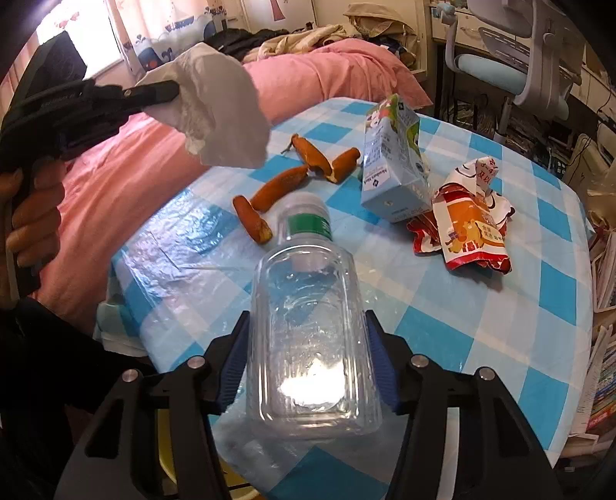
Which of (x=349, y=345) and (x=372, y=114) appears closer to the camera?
(x=349, y=345)

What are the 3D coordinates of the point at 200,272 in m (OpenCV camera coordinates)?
(-0.096, 0.013, 0.196)

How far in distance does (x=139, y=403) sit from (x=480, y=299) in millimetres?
205

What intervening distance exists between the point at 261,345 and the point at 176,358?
0.315 ft

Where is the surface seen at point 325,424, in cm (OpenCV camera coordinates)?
(0.7, 6.9, 8.1)

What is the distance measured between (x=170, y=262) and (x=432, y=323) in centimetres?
23.6

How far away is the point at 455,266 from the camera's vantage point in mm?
153

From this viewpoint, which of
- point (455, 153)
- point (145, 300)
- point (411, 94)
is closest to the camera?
point (145, 300)

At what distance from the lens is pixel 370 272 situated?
0.17m

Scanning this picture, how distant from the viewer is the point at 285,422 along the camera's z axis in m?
0.08

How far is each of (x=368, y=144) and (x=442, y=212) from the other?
8.8 centimetres

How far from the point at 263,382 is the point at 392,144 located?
18.8 cm

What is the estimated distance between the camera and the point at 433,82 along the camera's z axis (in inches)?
33.52

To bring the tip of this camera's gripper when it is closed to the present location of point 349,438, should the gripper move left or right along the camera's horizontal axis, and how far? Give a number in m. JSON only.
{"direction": "right", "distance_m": 0.023}

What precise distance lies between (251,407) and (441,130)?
16.12 inches

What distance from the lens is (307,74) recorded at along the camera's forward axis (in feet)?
1.36

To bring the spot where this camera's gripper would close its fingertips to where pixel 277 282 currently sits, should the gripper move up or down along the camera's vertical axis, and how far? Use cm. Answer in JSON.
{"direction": "up", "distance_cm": 2.4}

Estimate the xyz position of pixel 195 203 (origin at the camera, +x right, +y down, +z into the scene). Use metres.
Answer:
(-0.138, -0.068, 0.259)

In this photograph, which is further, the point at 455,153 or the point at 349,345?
the point at 455,153

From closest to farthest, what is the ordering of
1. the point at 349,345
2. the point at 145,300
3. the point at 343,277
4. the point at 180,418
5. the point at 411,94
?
the point at 180,418 → the point at 349,345 → the point at 343,277 → the point at 145,300 → the point at 411,94

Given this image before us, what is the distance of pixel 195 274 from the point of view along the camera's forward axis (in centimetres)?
19.6

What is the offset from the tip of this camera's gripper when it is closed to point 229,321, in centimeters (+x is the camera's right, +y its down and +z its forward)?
(-5.9, 1.0, 3.5)

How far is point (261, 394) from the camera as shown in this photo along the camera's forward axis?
0.09 meters

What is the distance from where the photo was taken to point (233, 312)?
16.9 cm

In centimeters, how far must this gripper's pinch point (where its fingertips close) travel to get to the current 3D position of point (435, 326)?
8.6

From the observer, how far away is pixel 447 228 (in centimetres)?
17.1

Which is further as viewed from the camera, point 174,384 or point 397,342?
point 397,342
